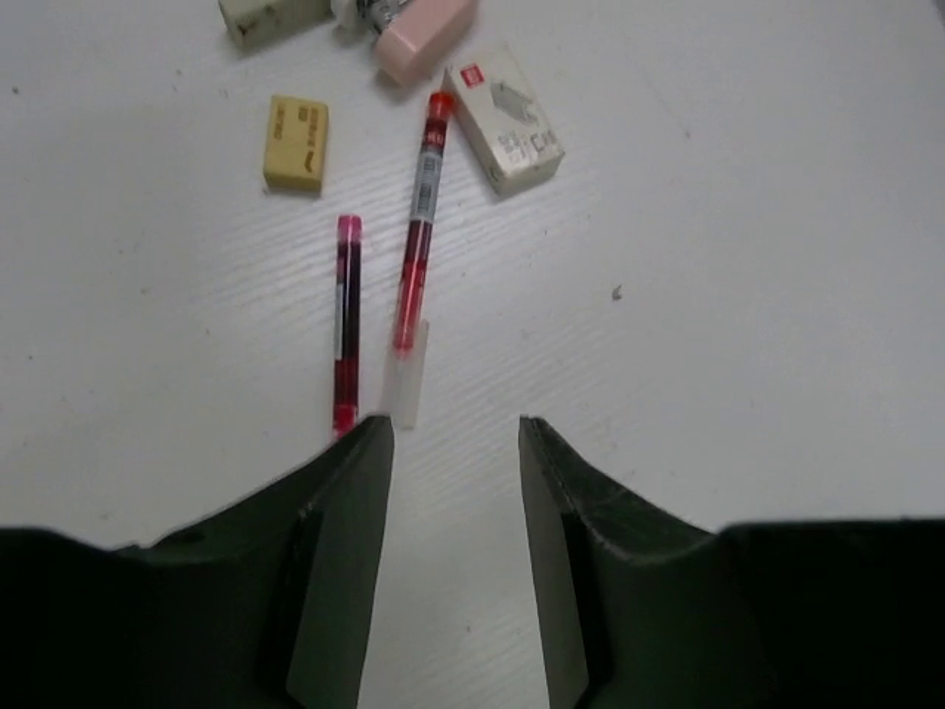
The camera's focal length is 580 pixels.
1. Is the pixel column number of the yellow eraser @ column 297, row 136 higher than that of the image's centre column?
no
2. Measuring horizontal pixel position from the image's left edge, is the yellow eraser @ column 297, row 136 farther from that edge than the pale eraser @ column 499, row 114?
no
